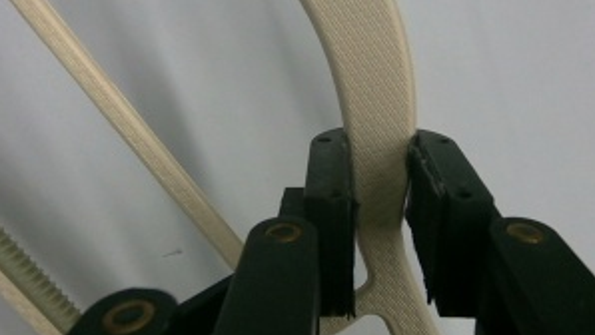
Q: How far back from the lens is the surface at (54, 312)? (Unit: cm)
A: Looks like 11.6 centimeters.
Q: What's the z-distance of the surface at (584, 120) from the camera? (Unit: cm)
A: Around 23.5 centimeters.
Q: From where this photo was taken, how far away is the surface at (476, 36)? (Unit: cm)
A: Its depth is about 20.9 centimeters.
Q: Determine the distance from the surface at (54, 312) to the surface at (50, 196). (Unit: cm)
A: Straight line: 4.5 centimeters.
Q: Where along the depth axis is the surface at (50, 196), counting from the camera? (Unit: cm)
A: The surface at (50, 196) sits about 14.7 centimeters away.
